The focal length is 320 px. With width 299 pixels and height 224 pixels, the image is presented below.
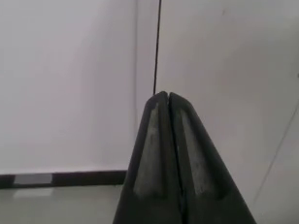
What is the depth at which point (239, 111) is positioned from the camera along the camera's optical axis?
0.363 meters

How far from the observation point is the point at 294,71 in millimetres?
331

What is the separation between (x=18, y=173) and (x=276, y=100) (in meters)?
0.550

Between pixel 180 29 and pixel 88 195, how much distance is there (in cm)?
51.2

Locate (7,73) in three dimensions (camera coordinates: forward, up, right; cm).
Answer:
(50.0, 6.2, -22.6)

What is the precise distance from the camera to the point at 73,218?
2.158 feet

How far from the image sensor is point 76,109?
565mm

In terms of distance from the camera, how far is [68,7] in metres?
0.435

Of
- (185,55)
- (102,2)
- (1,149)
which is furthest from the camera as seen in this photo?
(1,149)

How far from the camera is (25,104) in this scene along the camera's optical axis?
1.792ft

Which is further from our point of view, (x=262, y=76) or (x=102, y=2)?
(x=102, y=2)

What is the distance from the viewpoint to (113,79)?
52.7cm

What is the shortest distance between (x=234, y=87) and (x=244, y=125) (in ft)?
0.206

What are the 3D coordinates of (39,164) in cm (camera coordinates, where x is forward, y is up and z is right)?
(66.4, -11.1, -23.3)

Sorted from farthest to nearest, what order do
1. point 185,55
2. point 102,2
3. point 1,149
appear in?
point 1,149, point 102,2, point 185,55

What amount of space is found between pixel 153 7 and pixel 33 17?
0.239m

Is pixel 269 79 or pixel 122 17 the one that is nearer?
pixel 269 79

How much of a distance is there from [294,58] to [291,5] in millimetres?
60

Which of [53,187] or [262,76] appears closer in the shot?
[262,76]

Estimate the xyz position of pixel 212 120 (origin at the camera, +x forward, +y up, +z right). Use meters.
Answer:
(0.369, -0.010, 0.072)

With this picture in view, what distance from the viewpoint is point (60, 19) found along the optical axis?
44.6 centimetres

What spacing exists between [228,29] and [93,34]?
236mm

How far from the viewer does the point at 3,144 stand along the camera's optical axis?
24.22 inches
